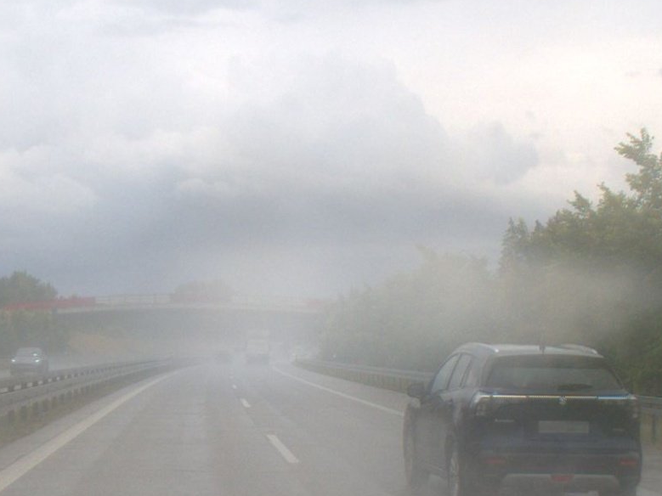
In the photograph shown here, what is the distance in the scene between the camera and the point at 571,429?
36.8ft

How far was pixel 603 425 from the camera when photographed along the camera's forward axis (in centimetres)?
1130

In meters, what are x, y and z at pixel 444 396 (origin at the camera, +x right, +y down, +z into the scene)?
(0.92, 1.15, 11.19)

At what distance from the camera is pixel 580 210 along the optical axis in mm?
40409

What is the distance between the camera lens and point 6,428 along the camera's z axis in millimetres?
25131

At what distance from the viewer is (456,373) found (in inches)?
437

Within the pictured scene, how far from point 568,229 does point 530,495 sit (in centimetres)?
2969

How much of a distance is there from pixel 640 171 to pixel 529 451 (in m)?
23.8

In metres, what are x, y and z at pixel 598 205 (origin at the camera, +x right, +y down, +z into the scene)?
(7.69, -1.13, 40.52)

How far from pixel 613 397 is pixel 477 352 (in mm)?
1164

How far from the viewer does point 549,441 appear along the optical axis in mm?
11176

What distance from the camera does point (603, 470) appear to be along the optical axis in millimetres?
11230

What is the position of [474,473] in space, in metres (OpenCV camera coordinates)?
(1.17, 1.76, 11.24)

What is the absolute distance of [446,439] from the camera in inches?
433

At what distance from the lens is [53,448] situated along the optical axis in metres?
20.7
